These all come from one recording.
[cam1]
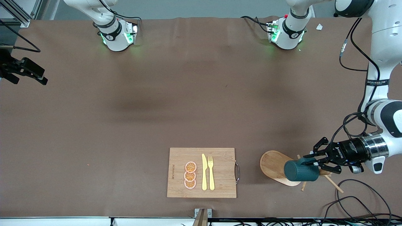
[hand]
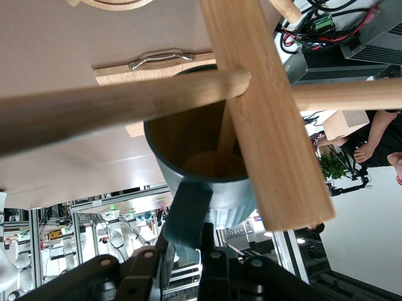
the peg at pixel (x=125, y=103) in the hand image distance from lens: 6.8cm
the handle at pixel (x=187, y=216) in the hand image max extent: 3.1cm
